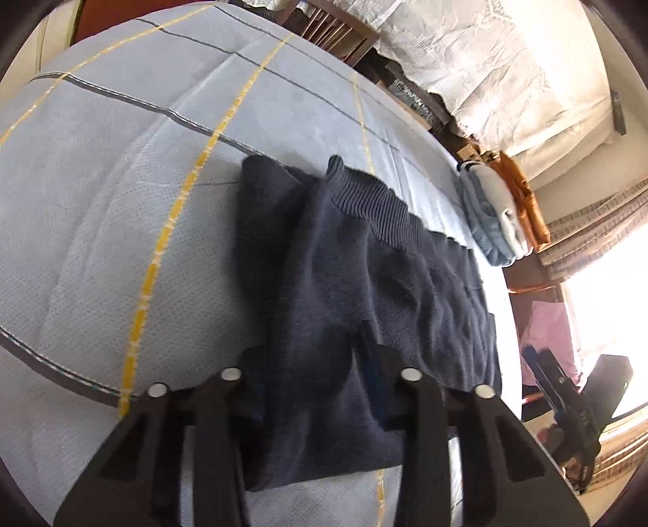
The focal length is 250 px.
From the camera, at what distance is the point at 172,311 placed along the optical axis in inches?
3.62

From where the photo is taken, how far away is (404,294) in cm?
16.9

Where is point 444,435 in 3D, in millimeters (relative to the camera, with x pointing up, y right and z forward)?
(-44, 32, 48)

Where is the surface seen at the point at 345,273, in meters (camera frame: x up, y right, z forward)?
(-0.003, 0.013, 0.138)

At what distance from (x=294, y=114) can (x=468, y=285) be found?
0.273 m

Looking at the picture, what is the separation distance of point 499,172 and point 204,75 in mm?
558

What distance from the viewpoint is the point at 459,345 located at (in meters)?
0.192

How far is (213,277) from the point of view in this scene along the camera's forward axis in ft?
0.361

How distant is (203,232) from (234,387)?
7.8 cm

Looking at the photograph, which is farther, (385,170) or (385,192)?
(385,170)

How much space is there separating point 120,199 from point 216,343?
0.086 metres

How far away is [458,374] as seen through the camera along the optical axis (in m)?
0.167

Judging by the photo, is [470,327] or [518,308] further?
[518,308]

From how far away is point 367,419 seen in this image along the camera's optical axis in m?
0.106

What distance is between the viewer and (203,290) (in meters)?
0.105

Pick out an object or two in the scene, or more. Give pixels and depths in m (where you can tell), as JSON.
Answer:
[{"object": "bed", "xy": [101, 223]}, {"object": "dark blue garment", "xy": [364, 276], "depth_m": 0.144}]

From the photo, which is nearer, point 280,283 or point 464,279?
point 280,283

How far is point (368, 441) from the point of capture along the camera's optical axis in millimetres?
101
